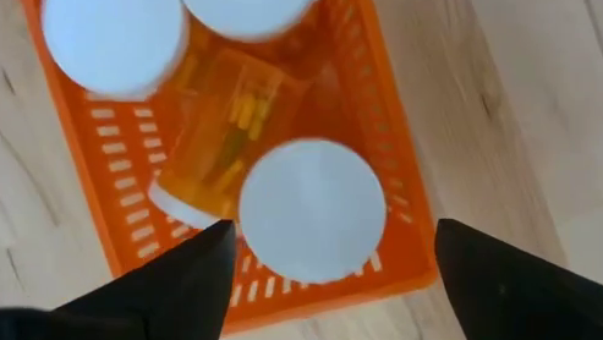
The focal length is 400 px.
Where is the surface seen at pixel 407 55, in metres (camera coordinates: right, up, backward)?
(0.048, 0.052, -0.179)

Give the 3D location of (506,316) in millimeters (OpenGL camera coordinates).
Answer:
(38, -27, -73)

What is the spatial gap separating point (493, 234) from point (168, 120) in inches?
6.37

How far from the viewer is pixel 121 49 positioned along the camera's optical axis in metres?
0.121

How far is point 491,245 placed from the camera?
0.085 metres

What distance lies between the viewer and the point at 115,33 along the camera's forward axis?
12.1 centimetres

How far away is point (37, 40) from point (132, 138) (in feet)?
0.161

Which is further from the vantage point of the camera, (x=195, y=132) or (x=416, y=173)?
(x=195, y=132)

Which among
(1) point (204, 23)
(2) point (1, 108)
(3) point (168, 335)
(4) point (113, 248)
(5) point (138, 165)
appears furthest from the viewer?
(2) point (1, 108)

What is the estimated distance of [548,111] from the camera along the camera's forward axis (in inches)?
6.92

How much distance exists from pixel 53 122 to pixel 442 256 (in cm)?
19.3

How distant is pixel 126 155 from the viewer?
161mm

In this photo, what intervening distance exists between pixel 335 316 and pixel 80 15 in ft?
0.541

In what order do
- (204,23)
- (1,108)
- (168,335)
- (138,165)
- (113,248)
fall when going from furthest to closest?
1. (1,108)
2. (138,165)
3. (113,248)
4. (204,23)
5. (168,335)

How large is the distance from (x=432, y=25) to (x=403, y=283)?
0.115 metres

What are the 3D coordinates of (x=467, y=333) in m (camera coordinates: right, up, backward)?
(0.038, -0.037, -0.089)

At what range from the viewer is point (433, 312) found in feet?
0.627

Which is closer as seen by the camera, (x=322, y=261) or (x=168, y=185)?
(x=322, y=261)

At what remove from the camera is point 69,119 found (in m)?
0.137

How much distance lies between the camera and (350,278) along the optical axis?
5.52 inches

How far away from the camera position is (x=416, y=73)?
17.9cm

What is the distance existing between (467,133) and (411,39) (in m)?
0.050

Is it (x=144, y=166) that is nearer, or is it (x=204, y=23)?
(x=204, y=23)
